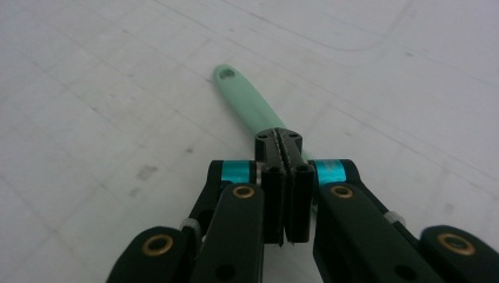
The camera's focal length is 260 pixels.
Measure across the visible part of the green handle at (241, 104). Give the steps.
Physical size ≈ 1.6 cm
Opposite edges: (233, 112), (256, 92)
Size in the image = sqrt((256 - 233)^2 + (112 - 92)^2) = 30 px
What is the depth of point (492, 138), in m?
0.116
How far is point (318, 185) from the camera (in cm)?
7.8
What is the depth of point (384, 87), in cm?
13.0
